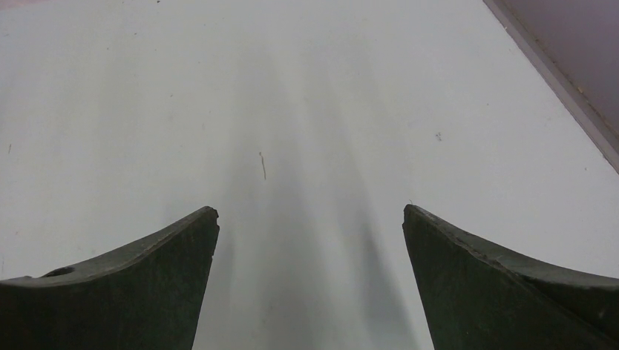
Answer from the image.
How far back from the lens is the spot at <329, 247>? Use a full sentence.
The camera is separated from the spot at <329, 247> by 217mm.
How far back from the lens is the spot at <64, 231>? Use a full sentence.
The camera is separated from the spot at <64, 231> by 244mm.
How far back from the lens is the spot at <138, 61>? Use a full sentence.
The camera is separated from the spot at <138, 61> by 332mm.
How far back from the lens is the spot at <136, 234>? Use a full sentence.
The camera is separated from the spot at <136, 234> by 237mm.
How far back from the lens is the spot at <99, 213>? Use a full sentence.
The camera is separated from the spot at <99, 213> by 249mm.
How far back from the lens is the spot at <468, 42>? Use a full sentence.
The camera is separated from the spot at <468, 42> by 297mm.
